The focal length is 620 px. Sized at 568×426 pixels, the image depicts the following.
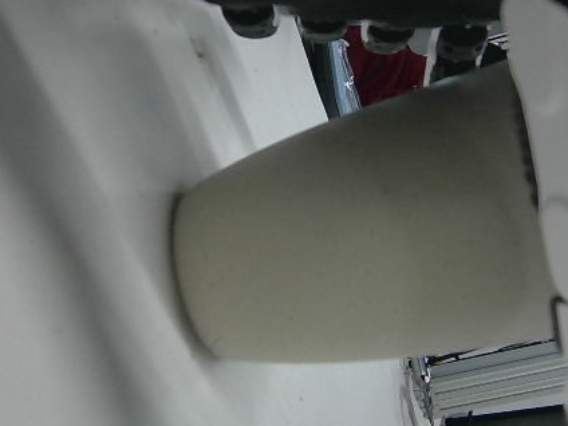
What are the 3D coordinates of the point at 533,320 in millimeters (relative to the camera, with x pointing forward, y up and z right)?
(141, -25, 57)

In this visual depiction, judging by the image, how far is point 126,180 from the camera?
0.15 meters

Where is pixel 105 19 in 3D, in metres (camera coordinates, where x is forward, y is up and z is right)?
(0.163, 0.051, -0.047)

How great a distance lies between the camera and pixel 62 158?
0.13 meters

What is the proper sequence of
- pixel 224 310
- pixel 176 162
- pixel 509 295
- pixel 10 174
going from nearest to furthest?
pixel 10 174
pixel 509 295
pixel 224 310
pixel 176 162

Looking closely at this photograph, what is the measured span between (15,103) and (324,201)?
2.68 inches

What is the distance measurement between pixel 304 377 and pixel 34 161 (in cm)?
18.9

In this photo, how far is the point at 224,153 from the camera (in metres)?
0.24

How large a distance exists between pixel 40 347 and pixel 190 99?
123mm

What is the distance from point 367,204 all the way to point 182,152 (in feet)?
0.25

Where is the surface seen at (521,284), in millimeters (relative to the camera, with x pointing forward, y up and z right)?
(135, -16, 53)

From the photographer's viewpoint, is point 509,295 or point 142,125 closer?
point 509,295

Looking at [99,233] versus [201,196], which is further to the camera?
[201,196]

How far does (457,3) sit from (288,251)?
0.256 ft

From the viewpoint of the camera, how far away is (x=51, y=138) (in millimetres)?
127

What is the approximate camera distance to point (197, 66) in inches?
9.12

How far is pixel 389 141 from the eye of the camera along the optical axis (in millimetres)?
145

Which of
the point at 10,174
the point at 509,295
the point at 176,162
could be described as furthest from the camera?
the point at 176,162

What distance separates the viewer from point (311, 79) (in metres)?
0.54

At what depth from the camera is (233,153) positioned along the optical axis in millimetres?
253

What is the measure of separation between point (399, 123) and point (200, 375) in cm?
8.6

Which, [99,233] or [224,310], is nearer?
[99,233]

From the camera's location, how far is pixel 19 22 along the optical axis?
12.5 cm
